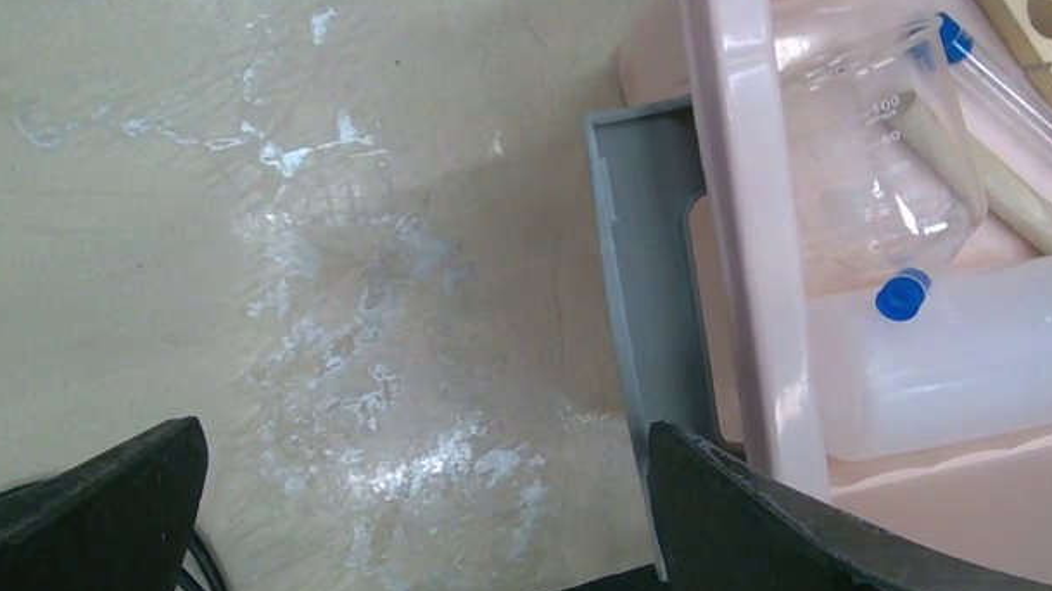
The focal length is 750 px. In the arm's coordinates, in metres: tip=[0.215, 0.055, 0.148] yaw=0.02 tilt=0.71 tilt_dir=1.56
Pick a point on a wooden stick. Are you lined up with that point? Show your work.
Wooden stick: pixel (1028, 213)
Spot straight below the gripper: (428, 329)
Error right in the image ≈ 0.228 m
Error up in the image ≈ 0.046 m
Image right, in the arm's axes = (cos(yaw), sin(yaw)) = (cos(0.02), sin(0.02)) = (1.000, 0.020)
Image up, in the arm's axes = (-sin(yaw), cos(yaw)) = (-0.020, 1.000)
Move = error right × image right + error up × image up = 0.228 × (1.000, 0.020) + 0.046 × (-0.020, 1.000) = (0.227, 0.051) m
Target = tip + move = (0.215, 0.055) + (0.227, 0.051) = (0.442, 0.106) m
Distance to move = √(0.227² + 0.051²) = 0.233 m
Lined up (within 0.02 m)? 0.233 ≥ 0.02, so no
